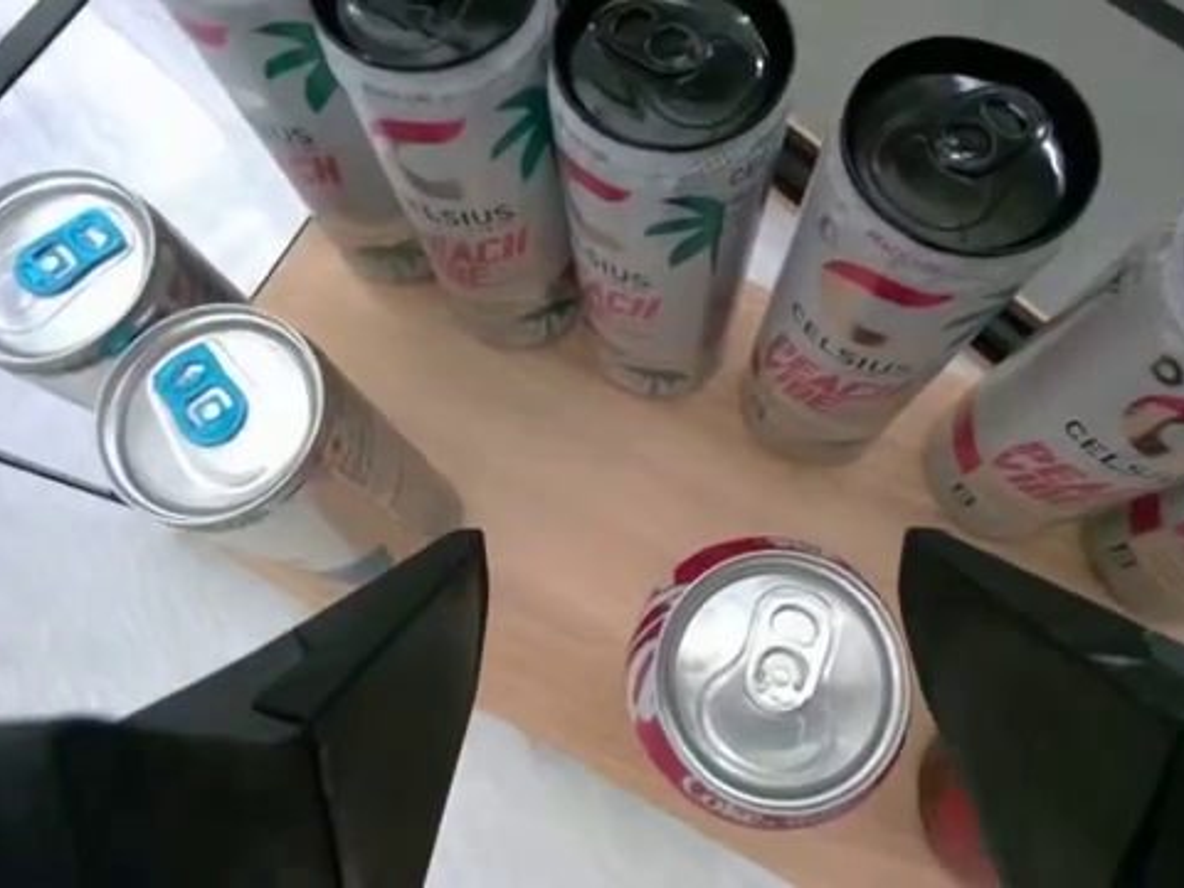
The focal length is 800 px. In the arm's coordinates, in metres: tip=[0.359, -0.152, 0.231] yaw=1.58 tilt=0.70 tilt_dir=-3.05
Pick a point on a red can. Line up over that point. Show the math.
Red can: at (773, 672)
Spot straight below the gripper: (688, 629)
Offset right in the image ≈ 0.017 m
Offset up in the image ≈ -0.008 m
Image right, in the arm's axes = (cos(yaw), sin(yaw)) = (cos(1.58), sin(1.58)) = (-0.009, 1.000)
Image up, in the arm's axes = (-sin(yaw), cos(yaw)) = (-1.000, -0.009)
Move = offset right × image right + offset up × image up = 0.017 × (-0.009, 1.000) + (-0.008) × (-1.000, -0.009) = (0.008, 0.017) m
New position = tip + move = (0.359, -0.152) + (0.008, 0.017) = (0.367, -0.135) m
Length of the move = √(0.008² + 0.017²) = 0.019 m
Already lined up (within 0.02 m)? 0.019 < 0.02, so yes
